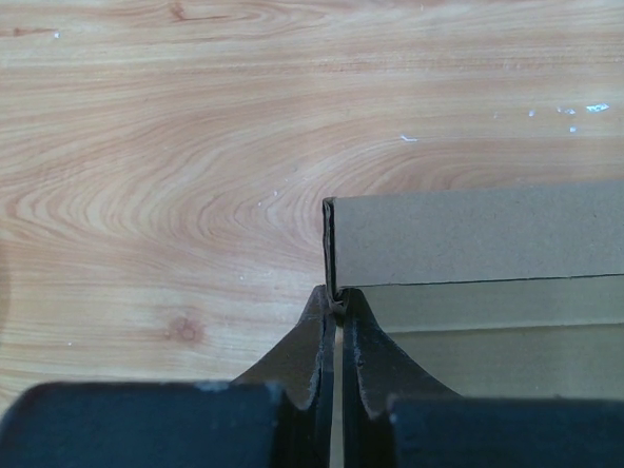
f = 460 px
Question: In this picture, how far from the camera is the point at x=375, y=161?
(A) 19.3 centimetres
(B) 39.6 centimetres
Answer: (A)

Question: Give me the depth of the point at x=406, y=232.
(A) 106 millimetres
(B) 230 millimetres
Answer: (A)

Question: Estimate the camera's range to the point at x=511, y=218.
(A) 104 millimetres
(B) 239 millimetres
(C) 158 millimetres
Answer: (A)

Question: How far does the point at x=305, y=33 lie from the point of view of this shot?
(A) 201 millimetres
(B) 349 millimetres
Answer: (A)

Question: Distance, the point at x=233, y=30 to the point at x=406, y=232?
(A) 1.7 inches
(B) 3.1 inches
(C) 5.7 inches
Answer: (C)

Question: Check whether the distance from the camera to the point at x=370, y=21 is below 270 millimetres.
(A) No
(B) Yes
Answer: (B)

